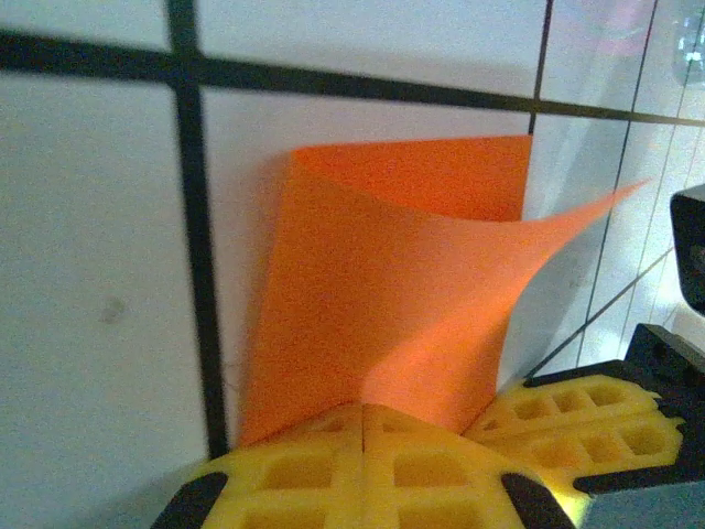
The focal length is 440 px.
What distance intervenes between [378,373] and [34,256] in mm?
66

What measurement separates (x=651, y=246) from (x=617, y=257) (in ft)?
0.294

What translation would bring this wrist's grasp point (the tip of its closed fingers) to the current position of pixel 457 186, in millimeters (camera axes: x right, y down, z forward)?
(23, -53, 7)

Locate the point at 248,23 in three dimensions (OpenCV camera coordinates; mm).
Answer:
(-13, -32, 56)

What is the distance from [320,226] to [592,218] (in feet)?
0.511

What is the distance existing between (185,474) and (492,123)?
0.098 meters

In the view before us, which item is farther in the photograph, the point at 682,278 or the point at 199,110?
the point at 682,278

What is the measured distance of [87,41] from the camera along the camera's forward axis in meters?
0.045

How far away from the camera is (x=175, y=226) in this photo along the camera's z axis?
0.056 m

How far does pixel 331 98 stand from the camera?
6.9cm

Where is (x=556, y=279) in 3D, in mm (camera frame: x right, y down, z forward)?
(81, 5, 169)

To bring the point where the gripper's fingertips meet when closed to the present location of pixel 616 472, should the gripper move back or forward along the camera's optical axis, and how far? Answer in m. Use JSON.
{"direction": "forward", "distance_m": 0.022}

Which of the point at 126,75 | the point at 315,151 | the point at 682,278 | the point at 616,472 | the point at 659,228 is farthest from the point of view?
the point at 659,228

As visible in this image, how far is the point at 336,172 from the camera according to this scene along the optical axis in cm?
7.4

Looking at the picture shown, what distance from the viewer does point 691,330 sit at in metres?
0.549

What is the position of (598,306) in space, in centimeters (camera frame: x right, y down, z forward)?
(13.2, 2.1, 23.0)

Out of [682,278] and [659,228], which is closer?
[682,278]

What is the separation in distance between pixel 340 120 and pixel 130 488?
2.49 inches

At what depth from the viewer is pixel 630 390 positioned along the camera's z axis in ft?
0.466

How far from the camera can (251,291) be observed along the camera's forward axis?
0.067 m

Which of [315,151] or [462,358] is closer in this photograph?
[315,151]

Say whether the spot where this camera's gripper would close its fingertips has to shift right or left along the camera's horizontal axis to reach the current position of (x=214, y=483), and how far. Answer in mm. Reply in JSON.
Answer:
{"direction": "left", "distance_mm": 21}

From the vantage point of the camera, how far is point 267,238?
0.067 metres

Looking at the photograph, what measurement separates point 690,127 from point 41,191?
371 millimetres

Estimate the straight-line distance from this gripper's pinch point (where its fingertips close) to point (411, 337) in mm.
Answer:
23

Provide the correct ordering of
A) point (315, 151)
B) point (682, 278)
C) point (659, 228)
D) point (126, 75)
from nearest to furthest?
point (126, 75)
point (315, 151)
point (682, 278)
point (659, 228)

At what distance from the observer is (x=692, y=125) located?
0.297 m
